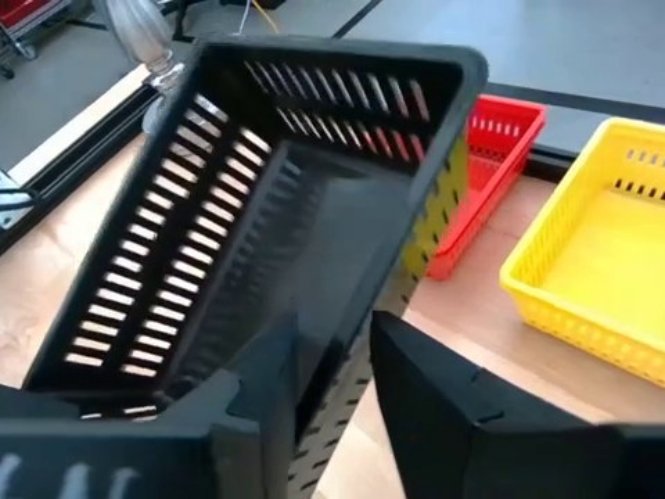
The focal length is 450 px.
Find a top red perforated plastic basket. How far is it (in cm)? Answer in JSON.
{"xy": [504, 122], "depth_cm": 35.4}
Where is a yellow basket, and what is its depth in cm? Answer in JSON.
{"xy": [615, 272], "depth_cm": 29.8}
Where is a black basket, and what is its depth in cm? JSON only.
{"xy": [295, 185], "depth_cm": 18.2}
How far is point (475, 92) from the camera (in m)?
0.10
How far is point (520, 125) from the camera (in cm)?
34.5
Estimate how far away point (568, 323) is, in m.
0.26
